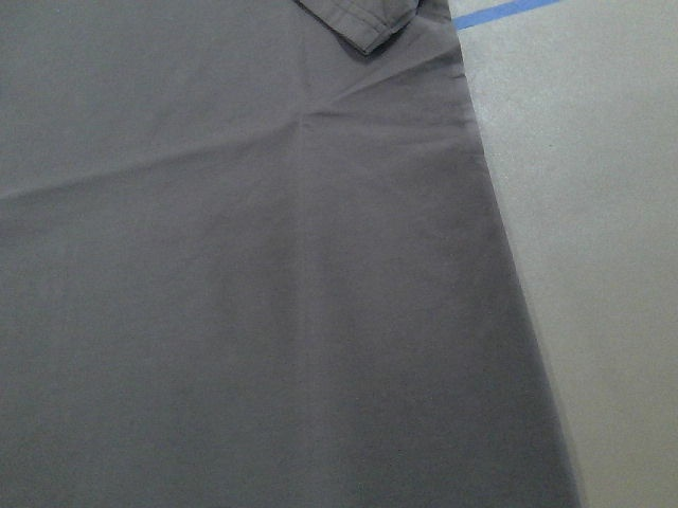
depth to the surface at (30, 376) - 32 centimetres.
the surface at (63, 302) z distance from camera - 33 centimetres.
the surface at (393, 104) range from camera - 32 centimetres.
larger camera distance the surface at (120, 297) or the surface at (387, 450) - The surface at (120, 297).
